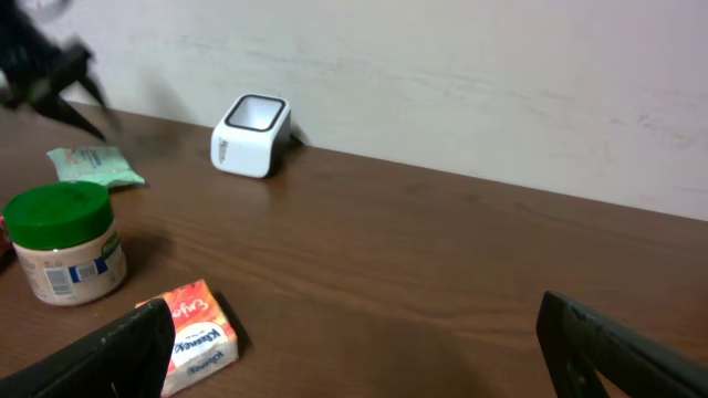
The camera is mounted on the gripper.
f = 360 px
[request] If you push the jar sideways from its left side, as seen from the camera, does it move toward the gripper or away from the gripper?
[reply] Toward the gripper.
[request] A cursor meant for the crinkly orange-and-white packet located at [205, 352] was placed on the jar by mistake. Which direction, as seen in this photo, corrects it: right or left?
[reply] Right.
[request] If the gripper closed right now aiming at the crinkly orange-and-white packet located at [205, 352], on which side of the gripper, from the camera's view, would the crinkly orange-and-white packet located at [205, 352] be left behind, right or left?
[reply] Left.
